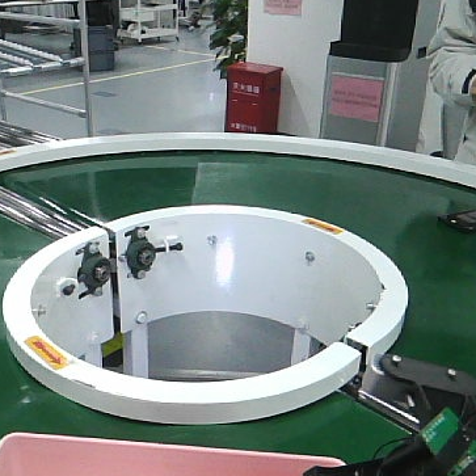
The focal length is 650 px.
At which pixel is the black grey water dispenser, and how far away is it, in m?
(376, 84), 3.284 m
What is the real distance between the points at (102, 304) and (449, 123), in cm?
147.9
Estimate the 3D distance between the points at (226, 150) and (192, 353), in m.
0.784
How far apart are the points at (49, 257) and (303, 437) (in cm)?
54.5
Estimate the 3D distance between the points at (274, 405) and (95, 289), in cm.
51.2
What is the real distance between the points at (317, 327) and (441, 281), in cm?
25.6
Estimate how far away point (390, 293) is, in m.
0.993
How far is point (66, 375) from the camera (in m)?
0.805
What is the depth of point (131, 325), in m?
1.309
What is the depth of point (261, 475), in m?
0.596
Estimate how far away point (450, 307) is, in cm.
103.9
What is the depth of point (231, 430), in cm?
76.2
